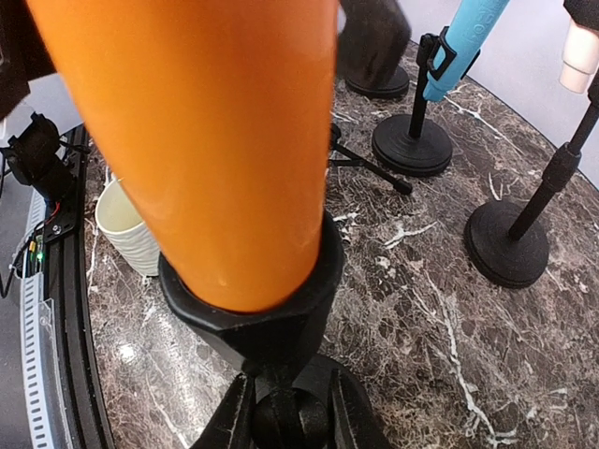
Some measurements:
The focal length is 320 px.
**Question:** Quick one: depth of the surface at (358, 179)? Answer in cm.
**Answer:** 38.6 cm

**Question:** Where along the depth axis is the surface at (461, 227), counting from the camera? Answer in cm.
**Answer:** 33.1 cm

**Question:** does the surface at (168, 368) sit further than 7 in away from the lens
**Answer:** yep

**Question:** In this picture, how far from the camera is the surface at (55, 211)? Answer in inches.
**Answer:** 16.0 in

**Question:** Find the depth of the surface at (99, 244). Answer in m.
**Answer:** 0.376 m

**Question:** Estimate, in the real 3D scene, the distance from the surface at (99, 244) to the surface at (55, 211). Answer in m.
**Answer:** 0.123 m

